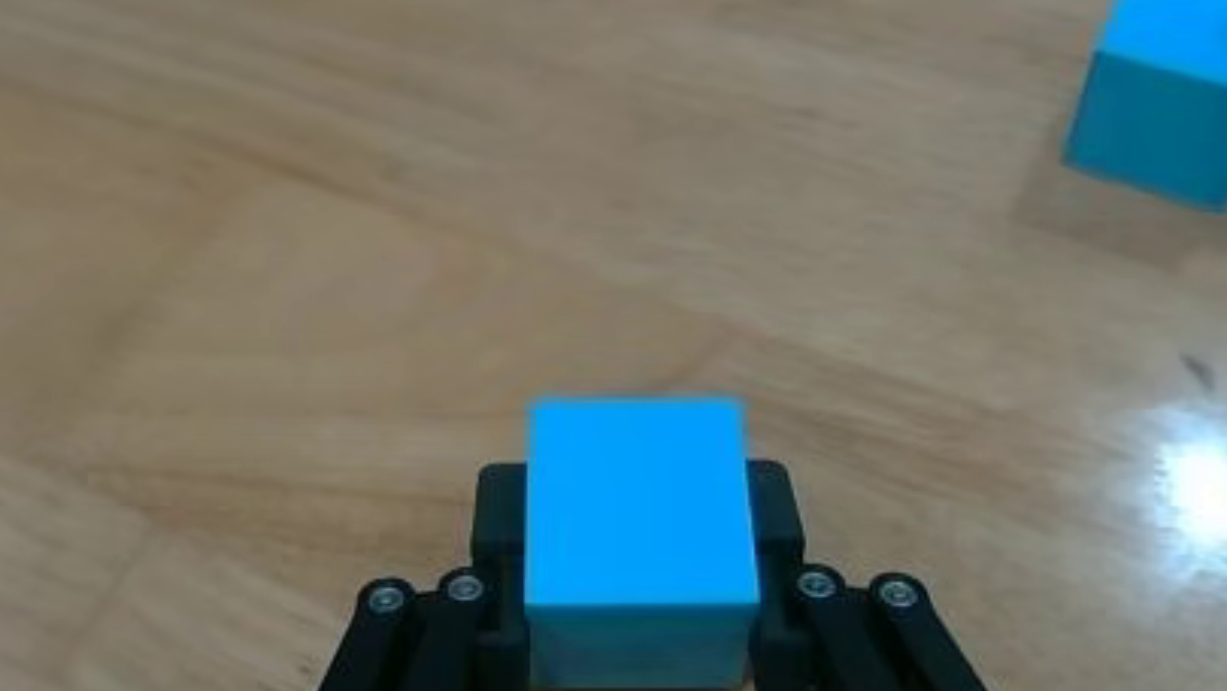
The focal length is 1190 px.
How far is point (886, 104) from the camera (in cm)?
25.0
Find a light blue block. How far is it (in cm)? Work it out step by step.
Pixel: (643, 589)
Edge pixels: (640, 401), (640, 686)
Size in pixels = 686 - 401 = 285 px
Actual size ≈ 3.8 cm
Distance = focal length * actual size / size in pixels = 1190 * 3.8 / 285 = 15.9 cm
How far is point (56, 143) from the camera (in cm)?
27.0
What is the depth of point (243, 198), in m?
0.253
